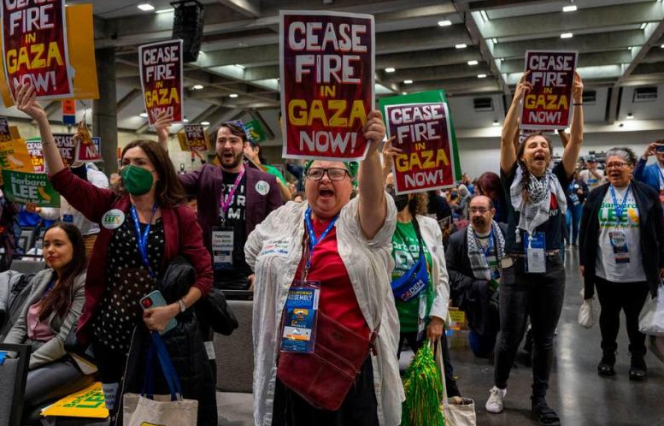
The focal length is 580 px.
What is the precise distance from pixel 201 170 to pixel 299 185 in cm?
378

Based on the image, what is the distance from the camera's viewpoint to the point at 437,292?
2.83m

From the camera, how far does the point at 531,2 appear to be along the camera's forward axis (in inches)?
377

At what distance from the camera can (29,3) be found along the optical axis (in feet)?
9.28

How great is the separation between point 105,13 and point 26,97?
957 cm

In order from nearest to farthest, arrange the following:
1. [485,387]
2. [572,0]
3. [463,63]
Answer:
1. [485,387]
2. [572,0]
3. [463,63]

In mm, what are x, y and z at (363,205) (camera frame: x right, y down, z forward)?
(101, -23, 1846)

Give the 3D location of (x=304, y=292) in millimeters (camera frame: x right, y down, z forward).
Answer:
(-88, 257, 1853)

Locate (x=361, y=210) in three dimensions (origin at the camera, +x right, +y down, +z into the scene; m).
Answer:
(0.10, -0.01, 1.87)

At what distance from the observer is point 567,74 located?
149 inches

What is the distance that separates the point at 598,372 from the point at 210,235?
3.23m

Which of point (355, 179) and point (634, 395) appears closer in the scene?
point (355, 179)

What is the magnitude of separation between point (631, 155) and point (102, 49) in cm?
1060

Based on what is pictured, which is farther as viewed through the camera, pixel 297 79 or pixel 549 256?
pixel 549 256

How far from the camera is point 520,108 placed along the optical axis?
3443 millimetres

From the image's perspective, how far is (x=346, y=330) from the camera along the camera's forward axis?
5.92ft

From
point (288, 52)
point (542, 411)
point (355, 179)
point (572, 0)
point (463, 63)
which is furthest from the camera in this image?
point (463, 63)

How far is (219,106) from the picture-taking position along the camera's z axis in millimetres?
21721

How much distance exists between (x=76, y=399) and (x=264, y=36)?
33.0ft

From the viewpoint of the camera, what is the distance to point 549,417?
11.5 ft

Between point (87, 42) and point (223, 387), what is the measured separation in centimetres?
185

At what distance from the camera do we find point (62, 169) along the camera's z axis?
239 cm

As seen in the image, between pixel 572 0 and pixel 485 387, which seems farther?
pixel 572 0
